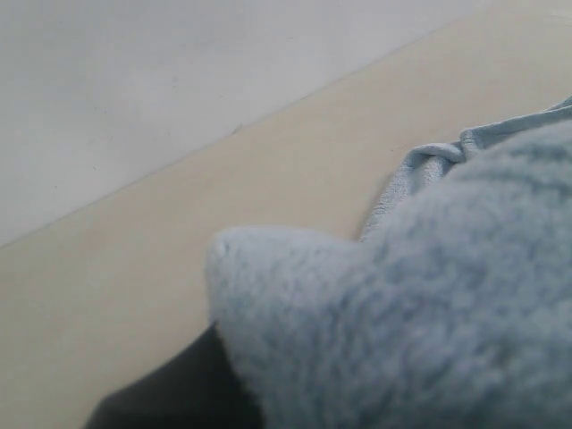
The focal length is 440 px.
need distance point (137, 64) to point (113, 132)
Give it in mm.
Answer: 98 mm
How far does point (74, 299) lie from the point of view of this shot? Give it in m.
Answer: 0.484 m
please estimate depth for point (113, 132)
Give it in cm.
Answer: 61.1 cm
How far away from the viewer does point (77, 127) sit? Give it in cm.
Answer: 58.2 cm
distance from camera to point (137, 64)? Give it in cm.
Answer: 58.9 cm
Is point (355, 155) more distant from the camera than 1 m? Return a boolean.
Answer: false
